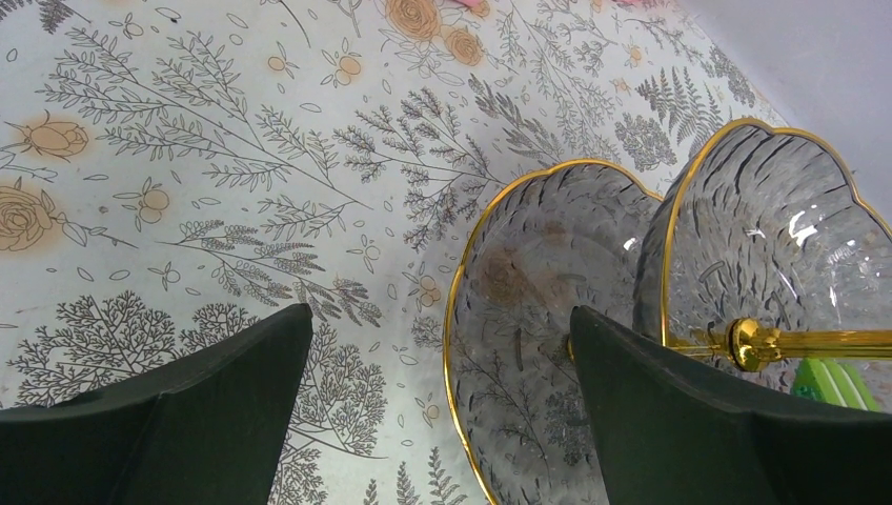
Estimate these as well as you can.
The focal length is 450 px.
Q: side-to-side offset of the green cake @ 828,383 from fingertips
A. left 15.4 cm
B. right 15.4 cm
A: B
